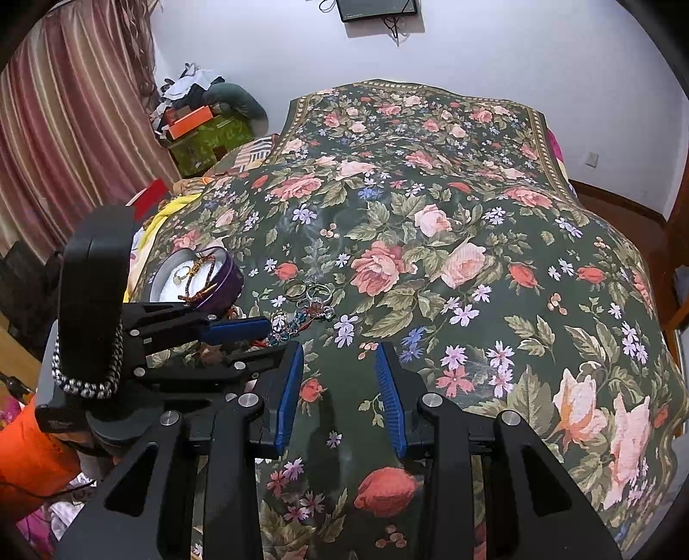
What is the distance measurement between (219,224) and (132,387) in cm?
26.7

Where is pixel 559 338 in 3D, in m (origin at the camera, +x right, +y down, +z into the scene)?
(0.112, 0.027, 0.096)

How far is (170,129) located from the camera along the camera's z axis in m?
1.166

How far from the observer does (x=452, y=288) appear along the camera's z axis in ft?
0.509

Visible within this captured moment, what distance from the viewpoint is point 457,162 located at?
45.0cm

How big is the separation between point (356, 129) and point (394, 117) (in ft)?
0.380

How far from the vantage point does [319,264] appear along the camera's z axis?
24.1cm

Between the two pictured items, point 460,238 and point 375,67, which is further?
point 375,67

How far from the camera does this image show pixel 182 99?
1.131 m

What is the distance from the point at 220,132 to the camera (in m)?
1.362

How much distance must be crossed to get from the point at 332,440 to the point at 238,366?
0.069 m

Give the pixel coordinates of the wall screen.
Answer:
(377, 10)

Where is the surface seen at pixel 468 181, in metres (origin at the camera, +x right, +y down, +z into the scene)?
(0.154, -0.120, 0.264)

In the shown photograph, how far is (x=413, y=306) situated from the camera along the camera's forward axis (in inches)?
6.57

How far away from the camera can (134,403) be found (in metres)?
0.092

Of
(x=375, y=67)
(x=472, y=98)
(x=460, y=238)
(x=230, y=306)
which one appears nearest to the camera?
(x=460, y=238)

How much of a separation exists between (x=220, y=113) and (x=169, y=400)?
1.760 m

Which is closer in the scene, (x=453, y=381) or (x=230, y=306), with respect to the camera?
(x=453, y=381)
